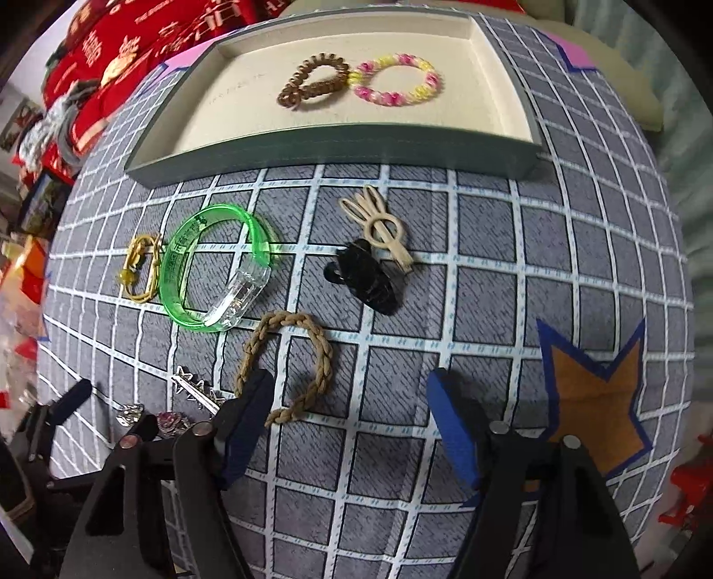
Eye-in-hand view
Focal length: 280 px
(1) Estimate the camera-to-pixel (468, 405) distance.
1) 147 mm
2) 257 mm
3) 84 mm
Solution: 3
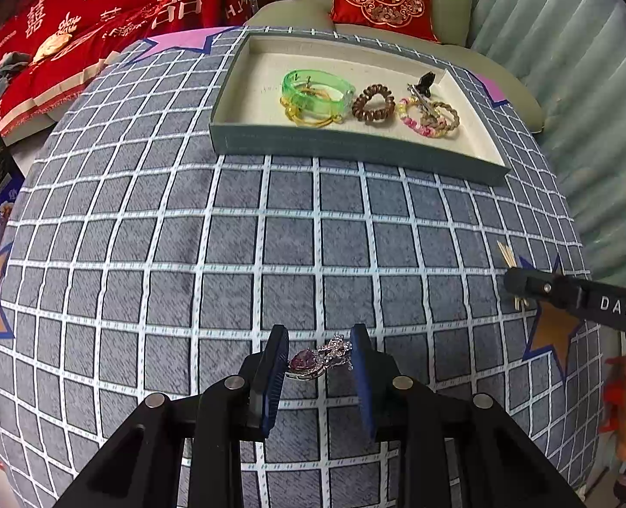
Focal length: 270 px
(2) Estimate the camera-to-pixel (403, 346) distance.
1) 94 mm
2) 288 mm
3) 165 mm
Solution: 3
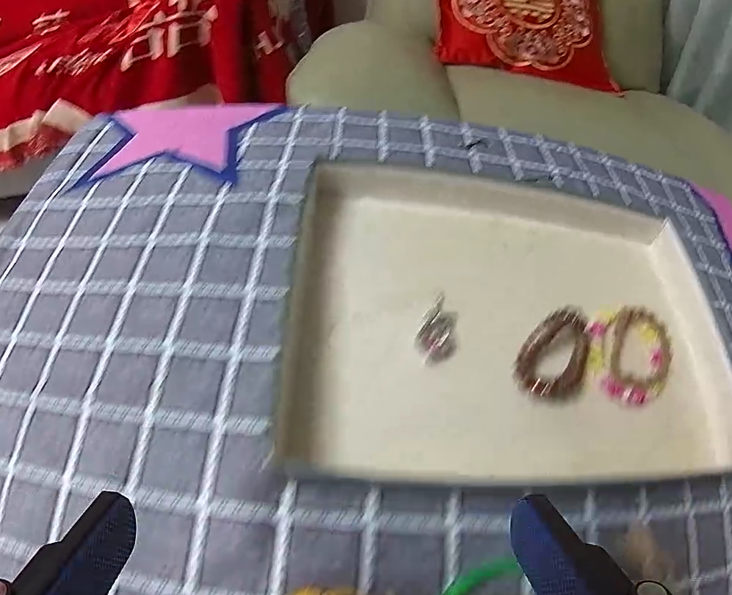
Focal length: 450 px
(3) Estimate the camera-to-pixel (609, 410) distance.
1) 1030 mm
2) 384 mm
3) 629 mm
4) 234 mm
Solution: 4
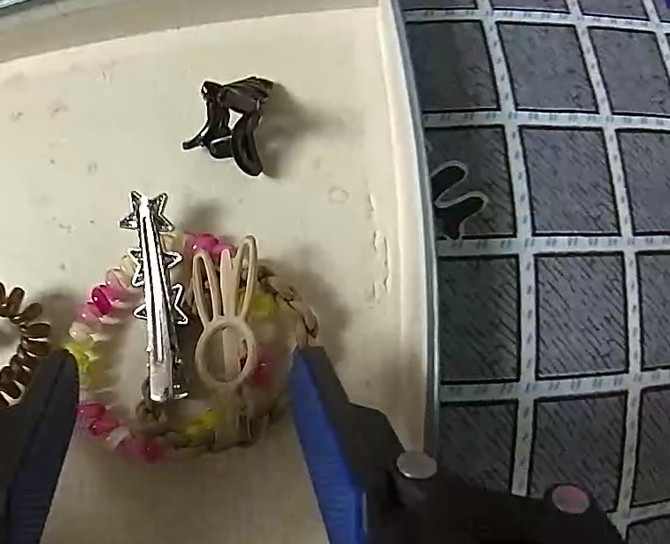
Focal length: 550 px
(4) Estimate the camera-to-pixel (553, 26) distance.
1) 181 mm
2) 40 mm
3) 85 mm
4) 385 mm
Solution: 1
